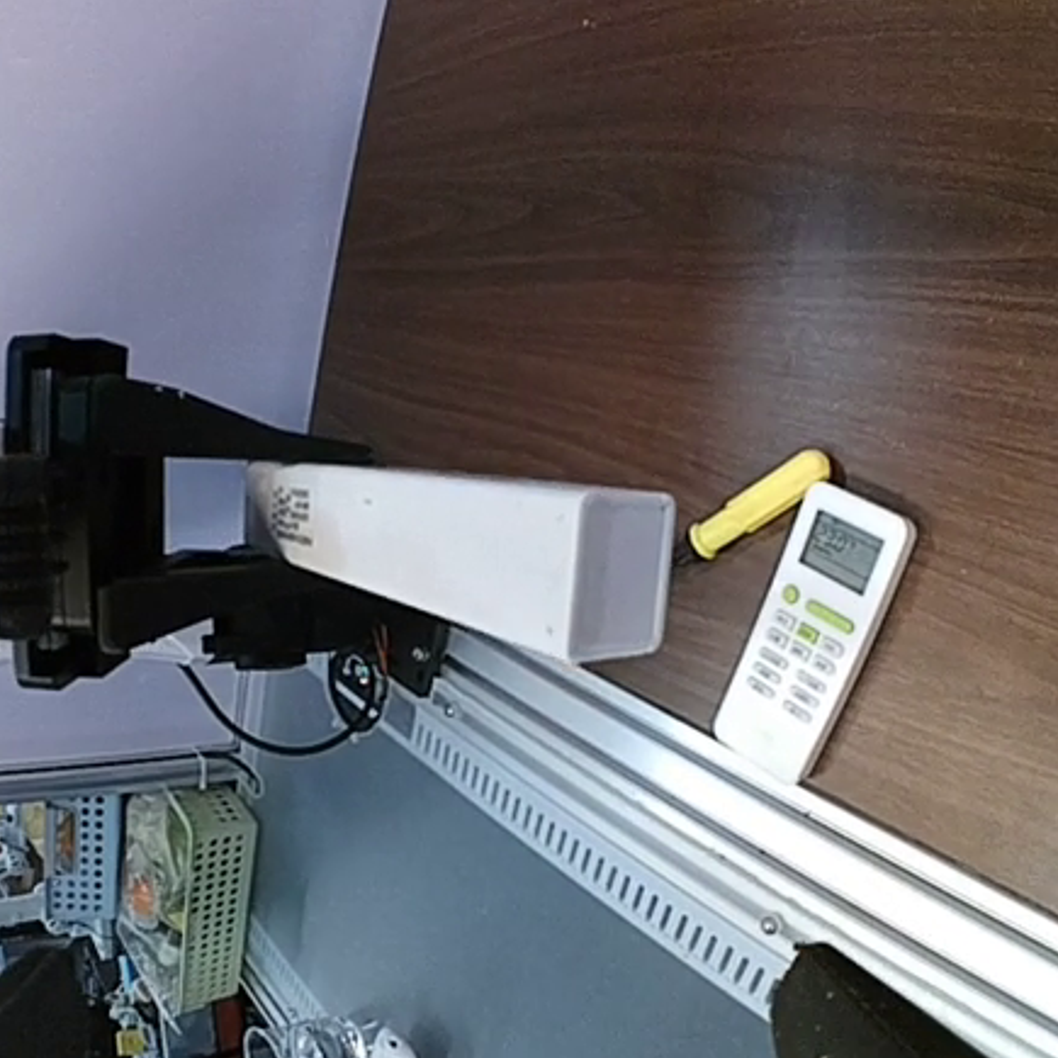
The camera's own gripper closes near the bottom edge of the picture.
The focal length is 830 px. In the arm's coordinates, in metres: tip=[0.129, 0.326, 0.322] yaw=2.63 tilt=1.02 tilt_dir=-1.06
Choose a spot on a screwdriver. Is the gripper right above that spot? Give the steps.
Screwdriver: pixel (772, 494)
Going straight down, the gripper lands at: (1040, 709)
Error right in the picture ≈ -0.123 m
Error up in the picture ≈ 0.099 m
Picture right, in the arm's axes = (cos(yaw), sin(yaw)) = (cos(2.63), sin(2.63)) = (-0.872, 0.490)
Picture up, in the arm's axes = (-sin(yaw), cos(yaw)) = (-0.490, -0.872)
Move = error right · picture right + error up · picture up = -0.123 · (-0.872, 0.490) + 0.099 · (-0.490, -0.872) = (0.059, -0.147) m
Goal = tip + move = (0.129, 0.326) + (0.059, -0.147) = (0.188, 0.179) m
Distance to move = √(0.059² + (-0.147)²) = 0.158 m
Lined up (within 0.02 m)? 0.158 ≥ 0.02, so no
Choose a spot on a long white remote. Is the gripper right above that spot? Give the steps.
Long white remote: pixel (847, 550)
Going straight down, the gripper lands at: (1040, 709)
Error right in the picture ≈ -0.085 m
Error up in the picture ≈ 0.070 m
Picture right, in the arm's axes = (cos(yaw), sin(yaw)) = (cos(2.63), sin(2.63)) = (-0.872, 0.490)
Picture up, in the arm's axes = (-sin(yaw), cos(yaw)) = (-0.490, -0.872)
Move = error right · picture right + error up · picture up = -0.085 · (-0.872, 0.490) + 0.070 · (-0.490, -0.872) = (0.040, -0.103) m
Goal = tip + move = (0.129, 0.326) + (0.040, -0.103) = (0.169, 0.223) m
Distance to move = √(0.040² + (-0.103)²) = 0.110 m
Lined up (within 0.02 m)? 0.110 ≥ 0.02, so no
